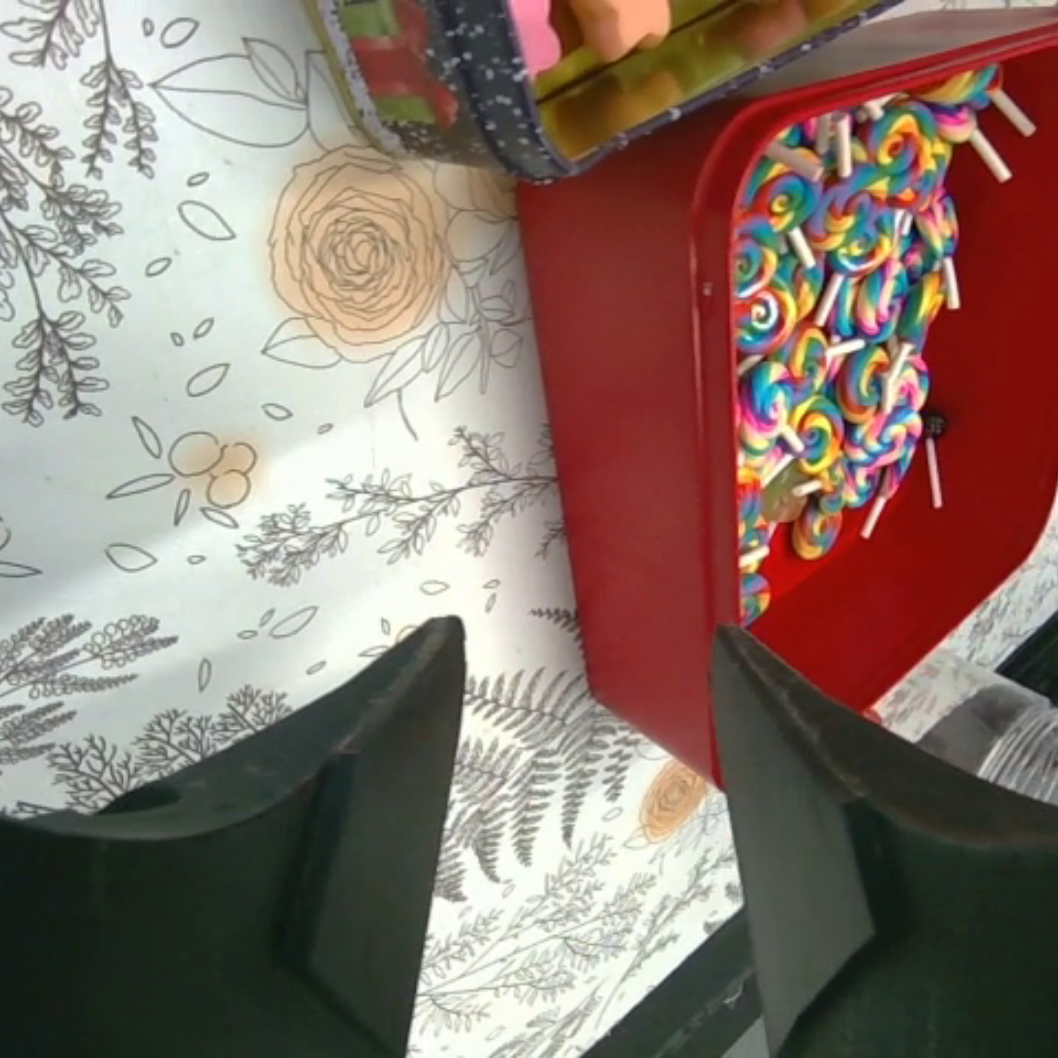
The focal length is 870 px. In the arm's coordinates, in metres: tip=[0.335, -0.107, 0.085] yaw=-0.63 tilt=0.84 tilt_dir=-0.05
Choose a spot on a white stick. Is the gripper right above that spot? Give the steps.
White stick: at (999, 98)
Spot straight below the gripper: (379, 517)
Error right in the image ~ 0.209 m
Error up in the image ~ 0.088 m
Image right, in the arm's axes = (cos(yaw), sin(yaw)) = (cos(-0.63), sin(-0.63)) = (0.808, -0.589)
Image up, in the arm's axes = (-sin(yaw), cos(yaw)) = (0.589, 0.808)
Move = error right * image right + error up * image up = 0.209 * (0.808, -0.589) + 0.088 * (0.589, 0.808) = (0.221, -0.052) m
New position = tip + move = (0.335, -0.107) + (0.221, -0.052) = (0.556, -0.159) m
Length of the move = sqrt(0.221**2 + (-0.052)**2) = 0.227 m
Lined up (within 0.02 m)? 0.227 >= 0.02, so no
